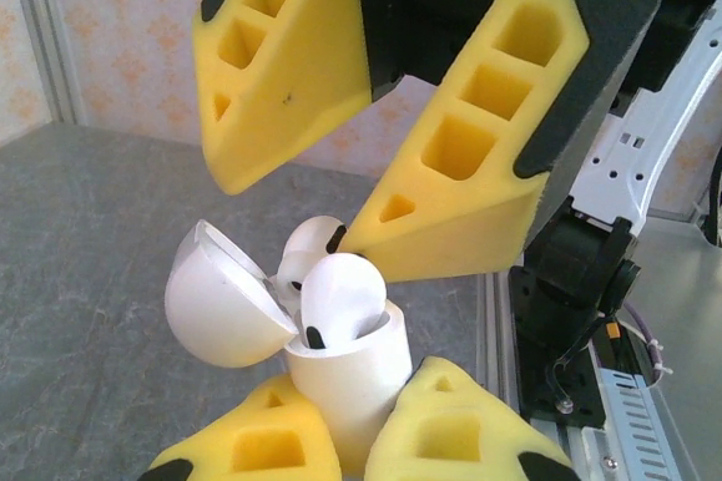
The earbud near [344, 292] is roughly 1.4 cm across.
